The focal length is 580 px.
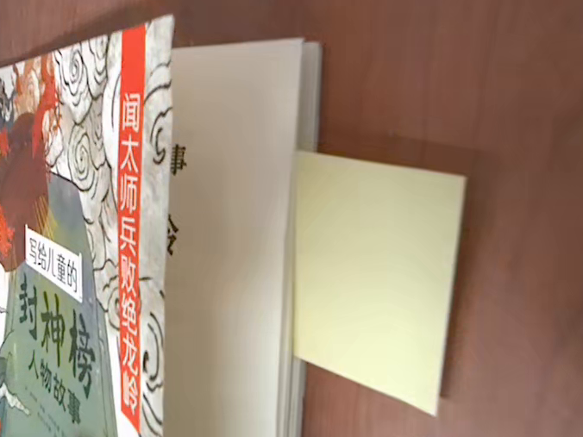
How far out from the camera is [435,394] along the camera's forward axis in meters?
0.149

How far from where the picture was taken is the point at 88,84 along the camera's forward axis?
15.4cm

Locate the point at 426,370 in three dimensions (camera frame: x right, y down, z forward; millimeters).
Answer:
(28, 32, 150)

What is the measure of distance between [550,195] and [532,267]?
14 millimetres

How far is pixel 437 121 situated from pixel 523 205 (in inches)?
0.94

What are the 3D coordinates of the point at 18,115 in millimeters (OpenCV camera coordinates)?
(-103, -36, 200)

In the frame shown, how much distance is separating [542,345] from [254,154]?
0.252 feet

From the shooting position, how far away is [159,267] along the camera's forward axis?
0.428 ft

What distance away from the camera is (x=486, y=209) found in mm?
141

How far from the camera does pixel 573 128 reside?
0.131m

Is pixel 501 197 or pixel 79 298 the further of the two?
pixel 79 298

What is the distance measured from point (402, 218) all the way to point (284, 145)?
0.113ft

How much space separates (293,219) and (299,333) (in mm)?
29

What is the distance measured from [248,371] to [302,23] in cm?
9.3

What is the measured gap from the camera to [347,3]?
152 mm

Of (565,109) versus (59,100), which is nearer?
(565,109)

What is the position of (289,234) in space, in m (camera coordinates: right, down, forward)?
(-0.002, 0.003, 0.164)

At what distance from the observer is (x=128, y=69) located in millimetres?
136

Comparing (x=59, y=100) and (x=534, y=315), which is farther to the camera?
(x=59, y=100)

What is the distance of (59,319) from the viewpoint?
7.13 inches

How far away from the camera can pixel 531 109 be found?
13.4cm
